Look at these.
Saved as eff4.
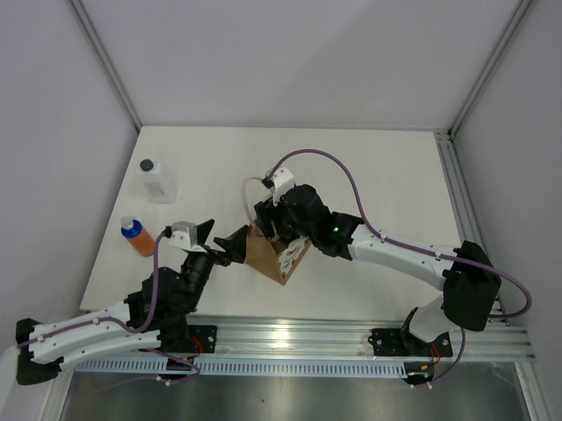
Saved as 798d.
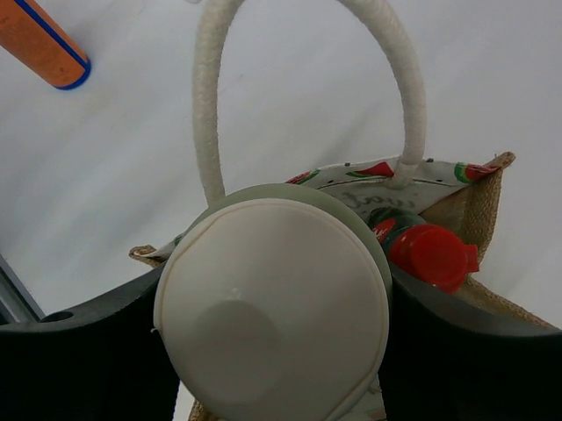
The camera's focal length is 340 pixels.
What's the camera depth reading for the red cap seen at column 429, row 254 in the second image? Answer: 13.0 cm from the camera.
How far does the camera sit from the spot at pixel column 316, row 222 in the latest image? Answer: Estimated at 7.8 cm.
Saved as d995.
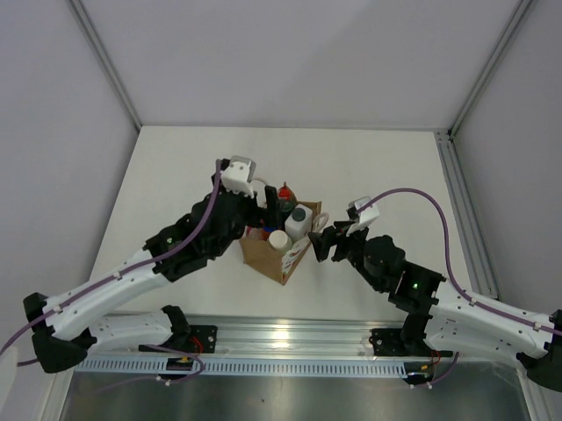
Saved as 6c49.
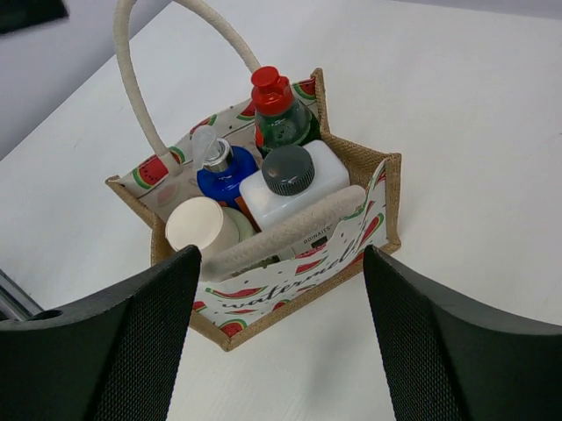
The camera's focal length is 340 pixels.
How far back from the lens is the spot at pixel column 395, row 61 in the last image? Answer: About 49.5 cm from the camera.
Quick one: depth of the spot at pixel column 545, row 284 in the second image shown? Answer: Looks like 29.8 cm.
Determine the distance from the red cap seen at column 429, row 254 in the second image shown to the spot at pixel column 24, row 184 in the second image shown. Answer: I get 43.3 cm.
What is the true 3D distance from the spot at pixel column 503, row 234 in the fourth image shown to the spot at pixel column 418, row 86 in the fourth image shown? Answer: Somewhere around 23.1 cm.
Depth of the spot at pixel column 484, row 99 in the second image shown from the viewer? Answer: Around 34.7 cm.
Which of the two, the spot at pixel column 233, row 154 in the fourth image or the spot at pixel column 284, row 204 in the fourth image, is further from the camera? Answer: That's the spot at pixel column 233, row 154 in the fourth image.
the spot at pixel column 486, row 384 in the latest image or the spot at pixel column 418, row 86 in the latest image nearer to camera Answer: The spot at pixel column 486, row 384 in the latest image, I think.
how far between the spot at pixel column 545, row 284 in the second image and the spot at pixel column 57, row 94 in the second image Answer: About 55.2 cm.
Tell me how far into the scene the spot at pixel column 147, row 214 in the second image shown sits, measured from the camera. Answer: Approximately 35.6 cm.
